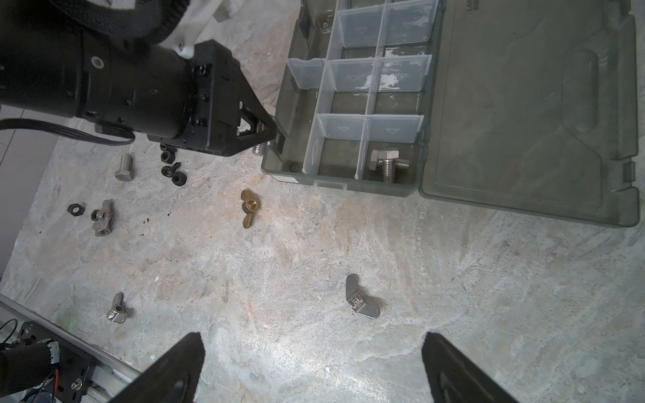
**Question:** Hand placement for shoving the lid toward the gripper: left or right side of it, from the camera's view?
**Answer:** right

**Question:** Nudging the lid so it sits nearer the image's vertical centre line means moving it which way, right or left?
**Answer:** left

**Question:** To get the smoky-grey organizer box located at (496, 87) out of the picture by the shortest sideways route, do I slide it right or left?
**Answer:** right

